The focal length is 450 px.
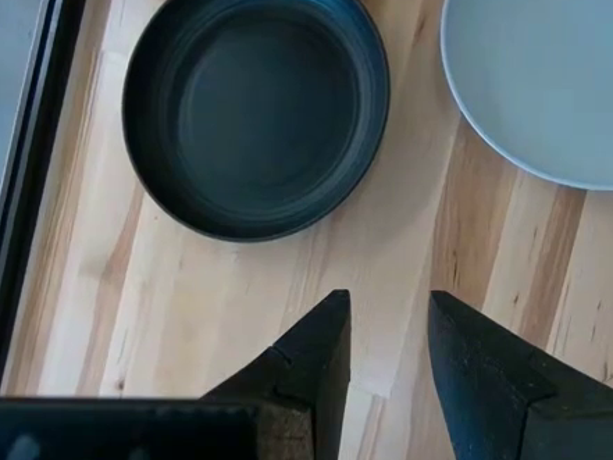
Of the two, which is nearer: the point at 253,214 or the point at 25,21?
the point at 253,214

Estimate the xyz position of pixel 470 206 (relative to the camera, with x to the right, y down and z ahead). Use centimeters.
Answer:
(10.9, -1.6, 28.9)

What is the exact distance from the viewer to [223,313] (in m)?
0.343

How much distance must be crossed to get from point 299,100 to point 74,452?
30.6cm

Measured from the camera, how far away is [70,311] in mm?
385

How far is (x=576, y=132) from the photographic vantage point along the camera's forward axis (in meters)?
0.266

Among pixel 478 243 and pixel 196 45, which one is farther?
pixel 196 45

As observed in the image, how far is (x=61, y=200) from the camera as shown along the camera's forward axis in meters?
0.392

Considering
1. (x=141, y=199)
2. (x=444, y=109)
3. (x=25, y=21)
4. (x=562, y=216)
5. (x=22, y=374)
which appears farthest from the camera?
(x=25, y=21)

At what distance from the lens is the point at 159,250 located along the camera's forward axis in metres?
0.362

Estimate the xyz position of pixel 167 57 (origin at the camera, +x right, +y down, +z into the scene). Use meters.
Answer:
(-0.102, -0.129, 0.347)

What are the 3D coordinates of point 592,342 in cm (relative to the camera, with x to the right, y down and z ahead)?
(17.9, 7.0, 26.2)

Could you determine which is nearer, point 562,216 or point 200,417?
point 200,417

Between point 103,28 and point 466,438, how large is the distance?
0.415 m

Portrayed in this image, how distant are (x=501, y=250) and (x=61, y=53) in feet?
1.234

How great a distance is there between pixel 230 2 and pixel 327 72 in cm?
9.0

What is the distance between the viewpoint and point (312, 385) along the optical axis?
0.202 ft

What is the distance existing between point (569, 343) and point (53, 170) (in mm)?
414

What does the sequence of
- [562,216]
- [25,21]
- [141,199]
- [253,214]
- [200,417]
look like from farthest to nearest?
[25,21] → [141,199] → [253,214] → [562,216] → [200,417]

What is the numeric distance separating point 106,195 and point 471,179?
0.930 ft

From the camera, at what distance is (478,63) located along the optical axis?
0.919 ft

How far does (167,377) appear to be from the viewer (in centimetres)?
35.6

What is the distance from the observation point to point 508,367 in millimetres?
65
